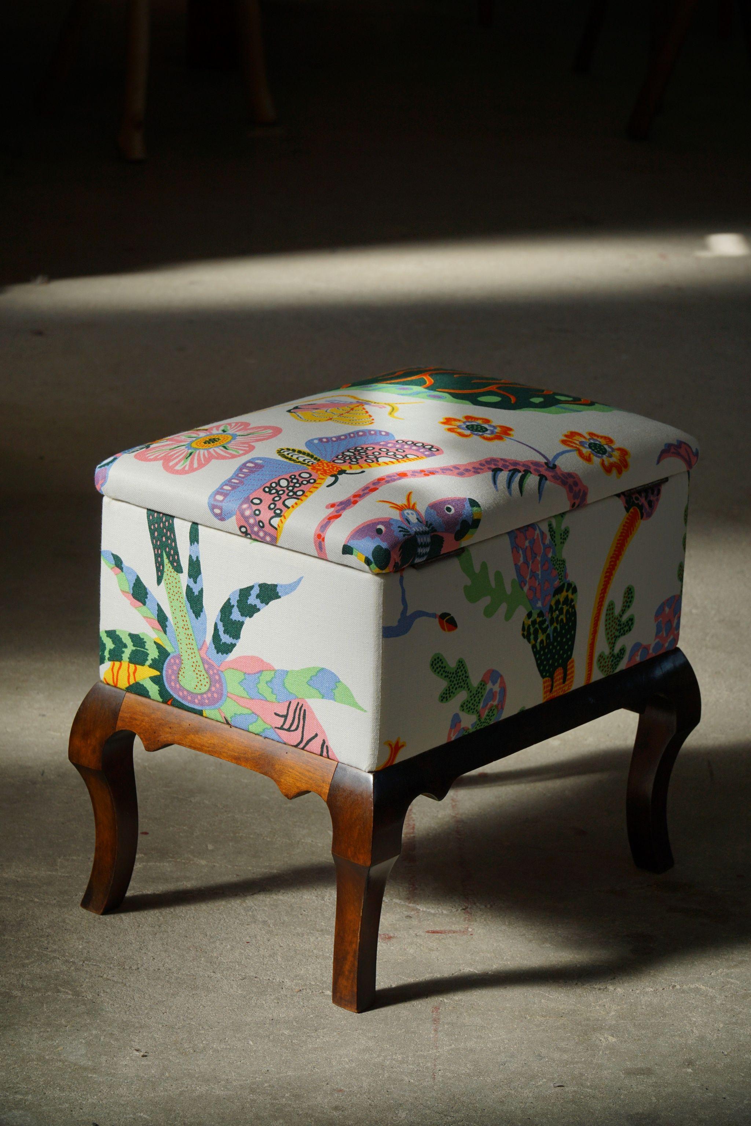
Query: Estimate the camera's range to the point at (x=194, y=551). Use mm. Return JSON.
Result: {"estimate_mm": 1969}
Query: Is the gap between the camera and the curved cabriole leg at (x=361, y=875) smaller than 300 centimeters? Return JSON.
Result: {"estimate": true}
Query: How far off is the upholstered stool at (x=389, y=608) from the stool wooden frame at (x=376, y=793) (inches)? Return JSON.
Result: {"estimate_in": 6.1}
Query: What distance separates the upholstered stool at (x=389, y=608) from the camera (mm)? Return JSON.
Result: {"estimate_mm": 1873}
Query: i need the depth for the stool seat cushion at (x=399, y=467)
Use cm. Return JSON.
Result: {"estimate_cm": 194.7}
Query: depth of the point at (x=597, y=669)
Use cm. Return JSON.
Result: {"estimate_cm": 208.3}
